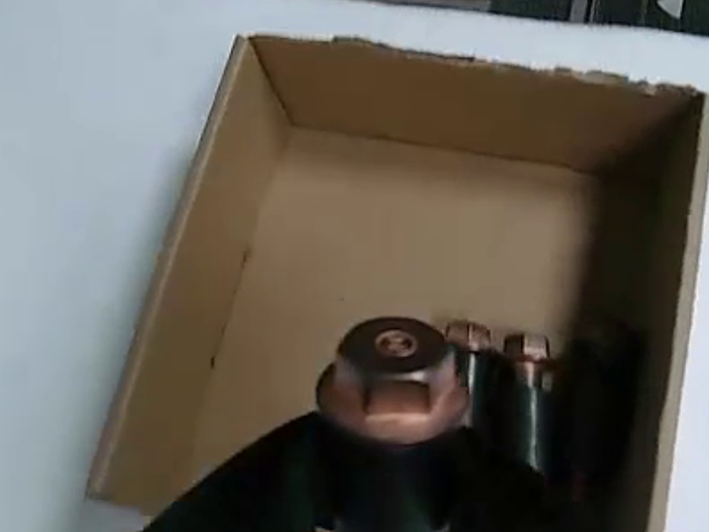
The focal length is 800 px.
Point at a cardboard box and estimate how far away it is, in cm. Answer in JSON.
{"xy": [371, 181], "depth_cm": 30.0}
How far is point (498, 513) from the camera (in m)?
0.112
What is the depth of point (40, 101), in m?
0.334
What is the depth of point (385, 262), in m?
0.289
